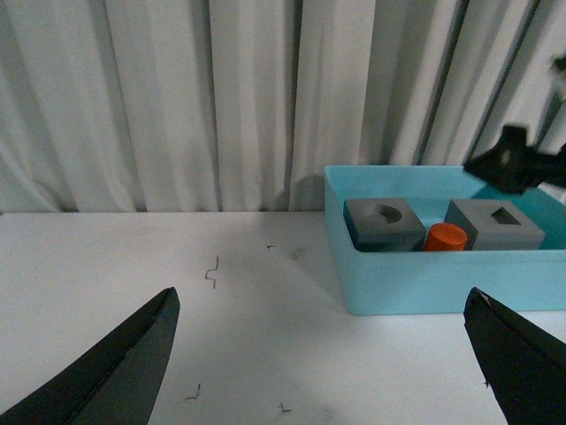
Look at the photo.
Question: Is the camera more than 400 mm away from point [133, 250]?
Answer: yes

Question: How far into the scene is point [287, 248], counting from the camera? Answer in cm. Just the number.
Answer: 55.5

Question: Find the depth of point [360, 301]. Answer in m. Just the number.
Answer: 0.422

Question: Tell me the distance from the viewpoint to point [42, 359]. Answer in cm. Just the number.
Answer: 38.1

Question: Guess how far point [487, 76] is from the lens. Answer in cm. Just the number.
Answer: 51.9

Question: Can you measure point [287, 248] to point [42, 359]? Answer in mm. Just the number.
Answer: 338

